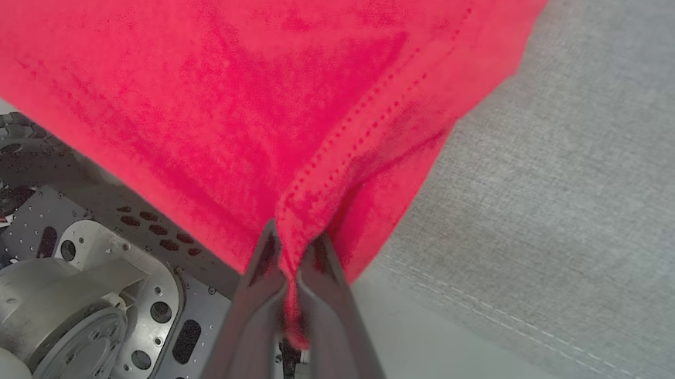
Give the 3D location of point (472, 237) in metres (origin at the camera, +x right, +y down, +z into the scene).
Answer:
(0.045, 0.016, 0.135)

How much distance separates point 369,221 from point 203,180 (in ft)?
0.204

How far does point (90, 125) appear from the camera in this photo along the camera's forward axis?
0.466 ft

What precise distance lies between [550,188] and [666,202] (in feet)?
0.111

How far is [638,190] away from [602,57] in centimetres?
4.3

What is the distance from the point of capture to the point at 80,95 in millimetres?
145

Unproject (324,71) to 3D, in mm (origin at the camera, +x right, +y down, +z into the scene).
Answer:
(-5, -40, 128)

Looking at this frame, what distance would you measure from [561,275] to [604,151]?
4.1 cm

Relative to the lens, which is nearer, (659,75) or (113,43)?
(659,75)

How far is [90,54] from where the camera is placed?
0.481 ft

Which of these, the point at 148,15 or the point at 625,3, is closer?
the point at 625,3

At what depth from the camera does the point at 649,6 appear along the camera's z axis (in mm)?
120

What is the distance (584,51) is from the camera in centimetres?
12.4

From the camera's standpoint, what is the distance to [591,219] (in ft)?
0.428

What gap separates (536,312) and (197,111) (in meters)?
0.137

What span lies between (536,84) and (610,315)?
7.7cm

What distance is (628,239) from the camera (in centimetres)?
13.0

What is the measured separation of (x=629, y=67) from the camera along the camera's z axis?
0.410 feet

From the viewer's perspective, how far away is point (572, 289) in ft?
0.433

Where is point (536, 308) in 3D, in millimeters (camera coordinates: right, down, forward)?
(65, 39, 134)

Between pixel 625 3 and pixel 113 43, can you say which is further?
pixel 113 43
